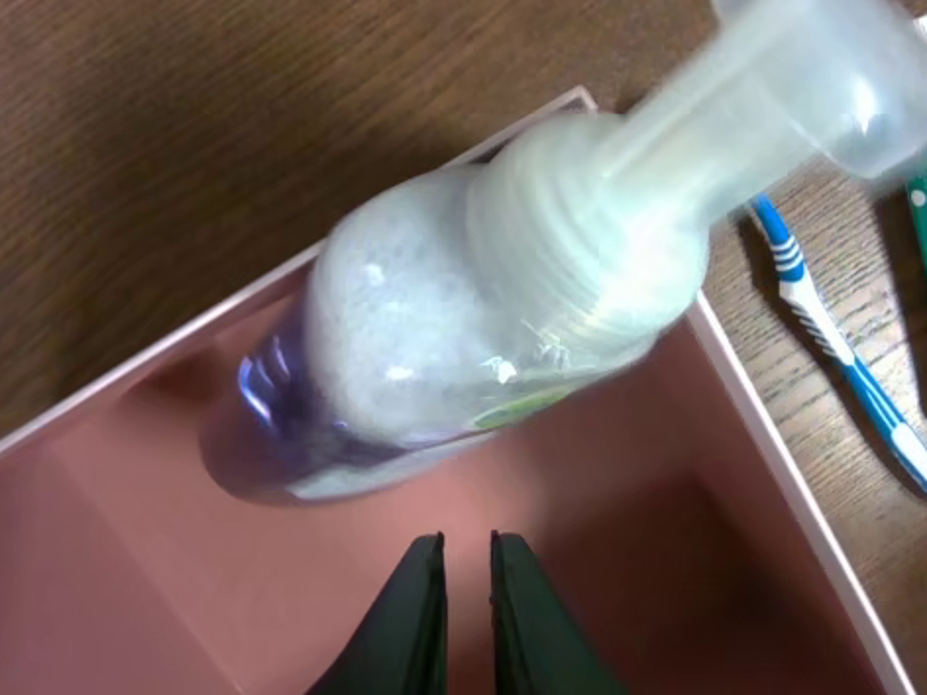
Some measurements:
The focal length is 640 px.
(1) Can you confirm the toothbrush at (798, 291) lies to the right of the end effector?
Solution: Yes
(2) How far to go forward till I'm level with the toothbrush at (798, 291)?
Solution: 13.5 cm
